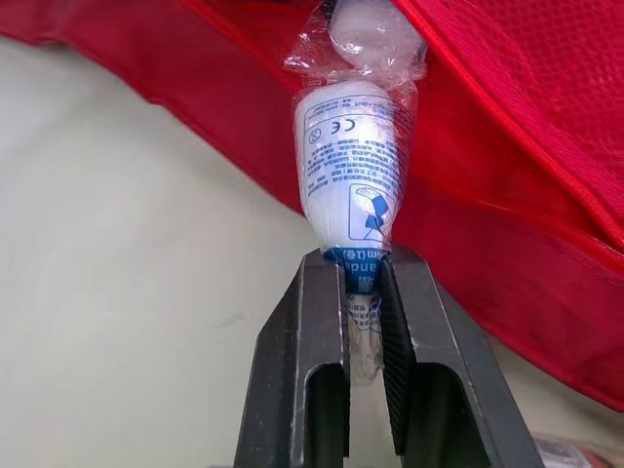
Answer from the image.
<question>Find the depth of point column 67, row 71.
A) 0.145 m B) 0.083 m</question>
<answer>A</answer>
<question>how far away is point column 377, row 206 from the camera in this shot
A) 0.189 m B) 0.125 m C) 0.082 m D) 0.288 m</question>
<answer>C</answer>
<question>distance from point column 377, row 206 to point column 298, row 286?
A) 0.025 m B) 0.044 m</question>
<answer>A</answer>
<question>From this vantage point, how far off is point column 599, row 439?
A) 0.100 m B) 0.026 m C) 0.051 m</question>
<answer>A</answer>
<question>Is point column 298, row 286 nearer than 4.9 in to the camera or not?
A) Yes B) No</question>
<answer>A</answer>
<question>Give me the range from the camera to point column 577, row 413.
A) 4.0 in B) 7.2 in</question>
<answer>A</answer>
